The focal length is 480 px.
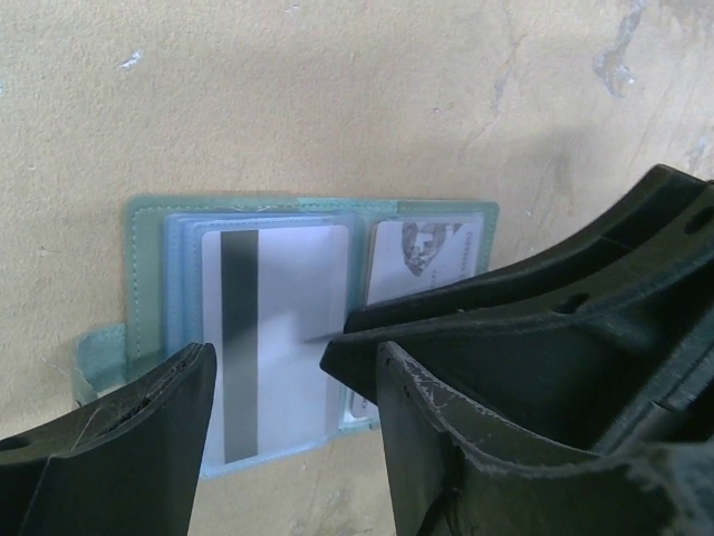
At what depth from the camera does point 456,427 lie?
0.273ft

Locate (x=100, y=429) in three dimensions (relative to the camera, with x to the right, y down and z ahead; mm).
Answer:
(-42, 27, 75)

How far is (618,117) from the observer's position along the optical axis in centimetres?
26.7

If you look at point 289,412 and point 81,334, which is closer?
point 81,334

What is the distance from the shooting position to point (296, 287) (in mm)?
172

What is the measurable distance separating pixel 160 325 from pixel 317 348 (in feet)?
0.19

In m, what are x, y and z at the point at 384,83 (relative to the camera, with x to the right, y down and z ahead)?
(0.010, -0.069, 0.182)

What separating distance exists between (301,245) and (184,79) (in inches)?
2.56

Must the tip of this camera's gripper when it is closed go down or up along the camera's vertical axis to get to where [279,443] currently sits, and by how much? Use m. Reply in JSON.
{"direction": "down", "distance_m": 0.042}

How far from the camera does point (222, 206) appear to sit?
0.16 m

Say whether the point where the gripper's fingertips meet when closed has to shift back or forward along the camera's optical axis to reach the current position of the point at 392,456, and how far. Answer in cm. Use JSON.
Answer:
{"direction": "back", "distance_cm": 3.0}

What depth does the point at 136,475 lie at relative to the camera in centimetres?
7.9

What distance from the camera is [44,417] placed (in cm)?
14.2

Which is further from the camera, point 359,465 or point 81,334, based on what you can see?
point 359,465

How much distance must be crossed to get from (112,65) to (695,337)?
6.43 inches

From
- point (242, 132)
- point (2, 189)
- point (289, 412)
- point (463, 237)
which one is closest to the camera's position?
point (2, 189)

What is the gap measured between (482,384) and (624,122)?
201 mm

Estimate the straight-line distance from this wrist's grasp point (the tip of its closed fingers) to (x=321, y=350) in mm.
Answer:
38

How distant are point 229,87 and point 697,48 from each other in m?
0.29

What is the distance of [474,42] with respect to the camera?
0.20 metres

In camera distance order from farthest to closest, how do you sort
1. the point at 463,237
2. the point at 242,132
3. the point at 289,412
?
the point at 463,237, the point at 289,412, the point at 242,132

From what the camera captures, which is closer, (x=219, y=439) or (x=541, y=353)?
(x=541, y=353)

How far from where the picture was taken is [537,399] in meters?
0.14

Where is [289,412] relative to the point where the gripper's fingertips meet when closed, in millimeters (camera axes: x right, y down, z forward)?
(-7, 29, 36)

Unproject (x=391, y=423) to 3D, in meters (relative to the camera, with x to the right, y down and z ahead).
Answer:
(0.008, 0.039, 0.119)

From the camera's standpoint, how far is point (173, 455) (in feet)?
0.33

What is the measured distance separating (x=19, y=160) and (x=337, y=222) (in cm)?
10.2
